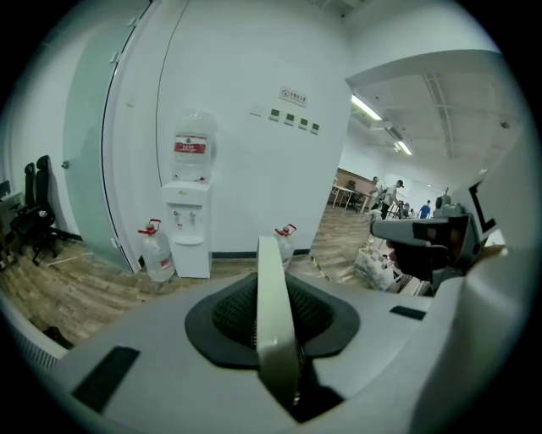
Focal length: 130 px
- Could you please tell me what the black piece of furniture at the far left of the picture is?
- It is a black office chair.
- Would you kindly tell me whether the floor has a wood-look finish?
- Yes, the floor has a wood-look finish.
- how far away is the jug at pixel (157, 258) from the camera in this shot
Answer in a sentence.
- Along the camera's viewing axis, the jug at pixel (157, 258) is 72.5 cm out.
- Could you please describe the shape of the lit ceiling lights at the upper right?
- They are long, narrow strips.
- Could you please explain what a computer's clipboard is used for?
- It temporarily holds copied or cut data so that it can be pasted elsewhere.
